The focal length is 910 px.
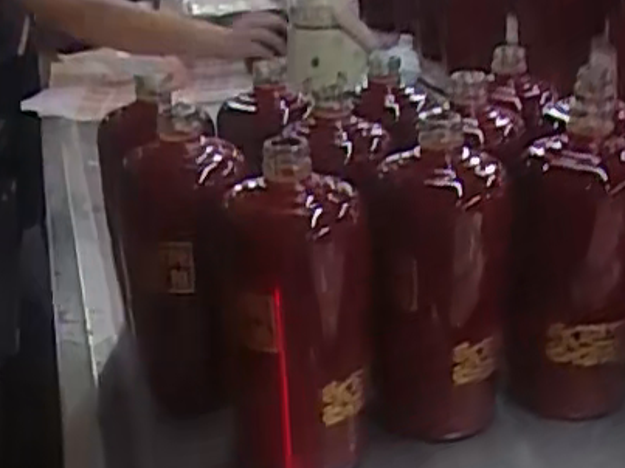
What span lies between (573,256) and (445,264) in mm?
100

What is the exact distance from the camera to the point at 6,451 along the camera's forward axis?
2.670 feet

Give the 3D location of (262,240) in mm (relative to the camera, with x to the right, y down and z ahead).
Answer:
(-28, 4, 513)

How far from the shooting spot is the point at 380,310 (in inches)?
20.38

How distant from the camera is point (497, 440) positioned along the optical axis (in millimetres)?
537

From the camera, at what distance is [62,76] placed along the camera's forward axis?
1.383 m

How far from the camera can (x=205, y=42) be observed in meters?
1.314

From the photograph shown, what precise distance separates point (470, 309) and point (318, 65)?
0.769m

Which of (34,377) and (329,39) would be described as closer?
(34,377)

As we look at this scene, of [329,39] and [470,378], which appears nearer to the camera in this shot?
[470,378]

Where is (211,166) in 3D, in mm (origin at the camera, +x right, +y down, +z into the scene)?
(-62, -42, 560)

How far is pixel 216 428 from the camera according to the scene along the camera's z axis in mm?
585

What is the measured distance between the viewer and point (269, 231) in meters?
0.505

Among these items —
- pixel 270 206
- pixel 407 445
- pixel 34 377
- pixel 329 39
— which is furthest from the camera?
pixel 329 39

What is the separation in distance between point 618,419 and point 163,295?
0.292 meters

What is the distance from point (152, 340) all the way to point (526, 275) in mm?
249

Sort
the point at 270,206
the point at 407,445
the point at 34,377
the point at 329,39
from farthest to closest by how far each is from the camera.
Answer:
the point at 329,39
the point at 34,377
the point at 407,445
the point at 270,206

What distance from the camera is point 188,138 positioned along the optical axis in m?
0.544

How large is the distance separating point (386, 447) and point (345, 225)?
0.478 ft

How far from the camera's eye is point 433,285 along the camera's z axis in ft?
1.722

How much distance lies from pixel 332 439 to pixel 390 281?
12.9cm

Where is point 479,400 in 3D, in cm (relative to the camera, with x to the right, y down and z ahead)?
(10.1, 10.1, 54.7)

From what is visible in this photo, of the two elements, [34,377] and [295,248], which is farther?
[34,377]
